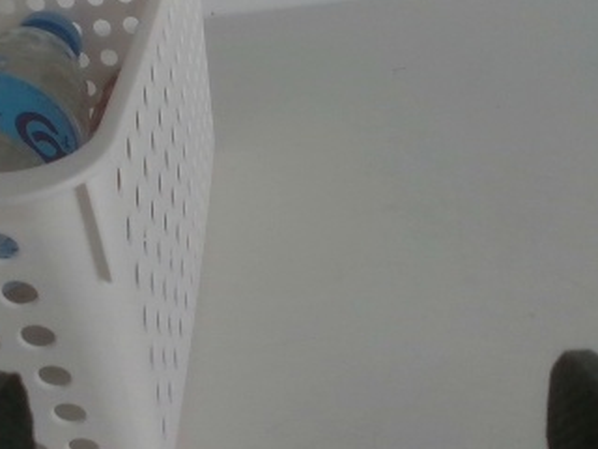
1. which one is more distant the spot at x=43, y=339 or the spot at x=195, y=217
The spot at x=195, y=217
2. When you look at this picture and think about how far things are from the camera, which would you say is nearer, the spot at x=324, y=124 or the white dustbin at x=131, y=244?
The white dustbin at x=131, y=244
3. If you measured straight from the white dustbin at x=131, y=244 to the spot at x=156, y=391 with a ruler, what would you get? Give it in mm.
59 mm
